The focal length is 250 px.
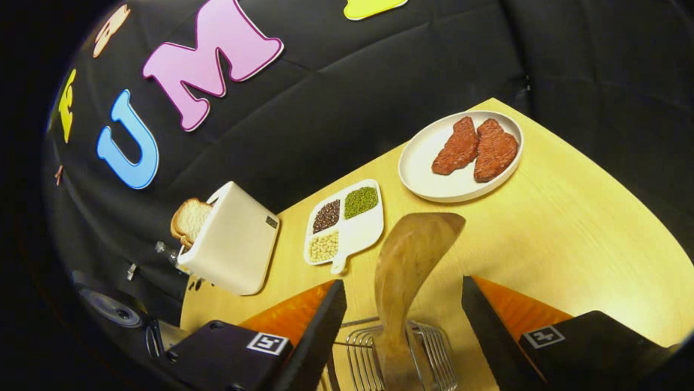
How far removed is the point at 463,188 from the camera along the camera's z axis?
0.298 metres

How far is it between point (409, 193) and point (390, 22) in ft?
1.567

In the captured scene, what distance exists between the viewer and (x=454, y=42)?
46.6 cm

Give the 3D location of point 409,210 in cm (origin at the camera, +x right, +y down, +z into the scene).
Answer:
(9.2, 2.5, 34.7)

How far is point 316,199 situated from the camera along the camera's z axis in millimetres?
548

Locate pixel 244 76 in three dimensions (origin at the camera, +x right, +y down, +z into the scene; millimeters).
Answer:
(-278, -322, 499)

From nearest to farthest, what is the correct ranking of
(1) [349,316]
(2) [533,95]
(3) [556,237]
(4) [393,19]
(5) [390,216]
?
(3) [556,237] → (1) [349,316] → (5) [390,216] → (4) [393,19] → (2) [533,95]

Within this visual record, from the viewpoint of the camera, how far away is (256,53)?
1.531 feet

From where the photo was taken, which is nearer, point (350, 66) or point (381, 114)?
point (350, 66)

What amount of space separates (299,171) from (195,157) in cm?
33.5

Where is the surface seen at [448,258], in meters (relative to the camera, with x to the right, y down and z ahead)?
(0.114, 0.085, 0.253)

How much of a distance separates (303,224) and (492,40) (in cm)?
75.0

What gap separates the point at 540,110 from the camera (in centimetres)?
54.6

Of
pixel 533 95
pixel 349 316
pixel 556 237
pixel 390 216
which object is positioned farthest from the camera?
pixel 533 95

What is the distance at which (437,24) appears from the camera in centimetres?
43.7

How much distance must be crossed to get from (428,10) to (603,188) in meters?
0.602

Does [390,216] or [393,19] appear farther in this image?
[393,19]

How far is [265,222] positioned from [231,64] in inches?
17.57

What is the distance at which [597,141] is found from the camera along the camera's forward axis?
0.392 metres

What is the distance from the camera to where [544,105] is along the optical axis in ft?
1.688

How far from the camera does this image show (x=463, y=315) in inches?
7.63

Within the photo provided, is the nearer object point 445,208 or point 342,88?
point 445,208

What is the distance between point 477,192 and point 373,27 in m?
0.504
